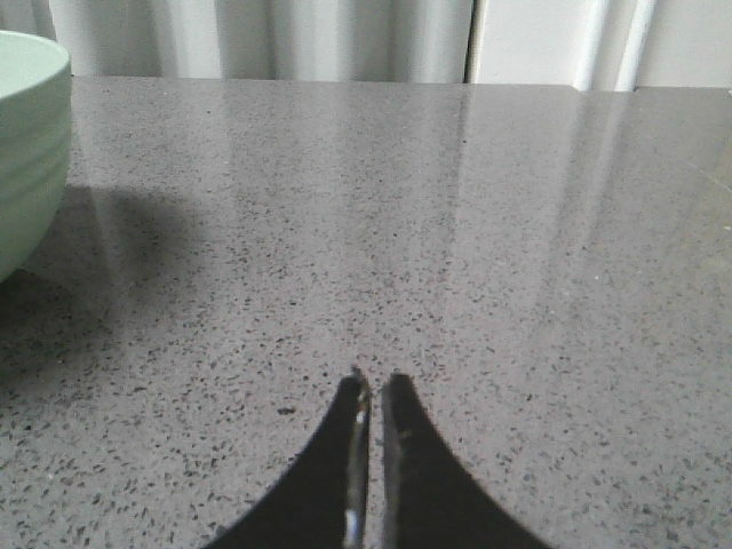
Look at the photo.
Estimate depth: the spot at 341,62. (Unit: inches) 24.2 in
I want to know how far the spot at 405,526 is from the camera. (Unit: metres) 0.065 m
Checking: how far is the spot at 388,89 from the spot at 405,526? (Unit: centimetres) 57.4 cm
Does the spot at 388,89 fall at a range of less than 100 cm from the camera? yes
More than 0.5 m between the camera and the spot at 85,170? no
